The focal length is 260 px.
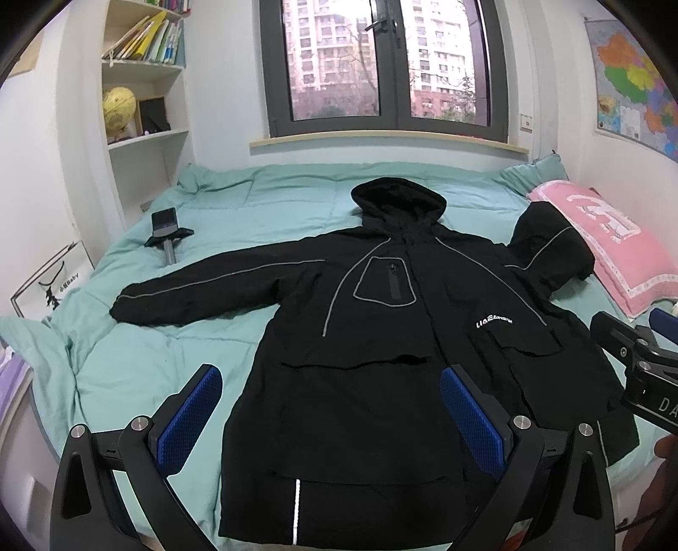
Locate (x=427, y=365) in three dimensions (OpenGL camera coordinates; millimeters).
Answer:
(121, -106, -317)

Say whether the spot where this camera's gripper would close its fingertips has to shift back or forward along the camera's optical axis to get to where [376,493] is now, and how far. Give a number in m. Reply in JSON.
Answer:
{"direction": "forward", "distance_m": 0.059}

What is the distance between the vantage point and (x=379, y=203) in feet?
2.418

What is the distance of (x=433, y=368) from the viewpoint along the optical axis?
0.314 meters

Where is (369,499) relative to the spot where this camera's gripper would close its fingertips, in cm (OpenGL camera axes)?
(3.3, -16.9, -5.5)

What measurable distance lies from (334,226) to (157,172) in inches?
43.19

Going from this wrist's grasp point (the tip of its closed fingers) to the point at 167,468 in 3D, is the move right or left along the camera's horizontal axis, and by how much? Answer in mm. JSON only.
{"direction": "left", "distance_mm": 51}

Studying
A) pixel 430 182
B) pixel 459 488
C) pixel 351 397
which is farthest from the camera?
pixel 430 182

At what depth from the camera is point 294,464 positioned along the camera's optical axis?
0.220 m

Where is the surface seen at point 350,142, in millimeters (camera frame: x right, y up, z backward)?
(68, 654, -1069)

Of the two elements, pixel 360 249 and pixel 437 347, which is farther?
pixel 360 249

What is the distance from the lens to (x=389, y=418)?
26.1cm

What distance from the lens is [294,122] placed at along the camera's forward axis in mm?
1105

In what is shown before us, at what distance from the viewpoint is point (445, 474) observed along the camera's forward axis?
196 mm

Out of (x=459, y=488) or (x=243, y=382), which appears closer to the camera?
(x=459, y=488)

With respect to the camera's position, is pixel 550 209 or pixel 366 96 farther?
pixel 366 96

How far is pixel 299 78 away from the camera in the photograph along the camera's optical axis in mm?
1019

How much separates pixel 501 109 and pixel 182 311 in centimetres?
156.3

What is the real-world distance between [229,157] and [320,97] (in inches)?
22.01

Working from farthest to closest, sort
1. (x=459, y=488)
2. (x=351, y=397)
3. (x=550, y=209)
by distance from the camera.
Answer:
1. (x=550, y=209)
2. (x=351, y=397)
3. (x=459, y=488)

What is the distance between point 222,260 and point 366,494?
541 mm

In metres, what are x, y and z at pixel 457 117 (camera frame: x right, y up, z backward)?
(0.623, 0.856, -1.026)

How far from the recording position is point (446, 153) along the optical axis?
40.47 inches

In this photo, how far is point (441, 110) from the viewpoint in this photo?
3.362ft

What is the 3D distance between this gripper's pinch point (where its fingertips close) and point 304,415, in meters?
0.183

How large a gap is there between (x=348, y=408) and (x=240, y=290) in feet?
0.993

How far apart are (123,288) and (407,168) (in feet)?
3.715
